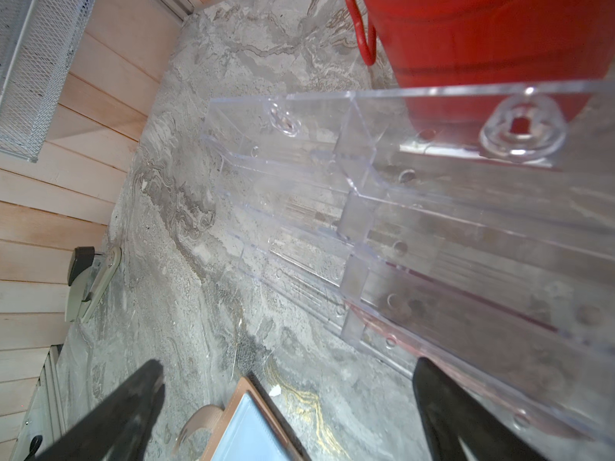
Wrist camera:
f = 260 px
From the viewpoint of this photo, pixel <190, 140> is 14.0 inches away.
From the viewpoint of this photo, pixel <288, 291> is 8.3 inches away.
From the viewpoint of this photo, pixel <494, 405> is 5.2 inches away.
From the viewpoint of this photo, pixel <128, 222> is 16.6 inches away.
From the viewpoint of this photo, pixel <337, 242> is 7.8 inches away.
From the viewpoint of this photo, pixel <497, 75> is 4.1 inches away.
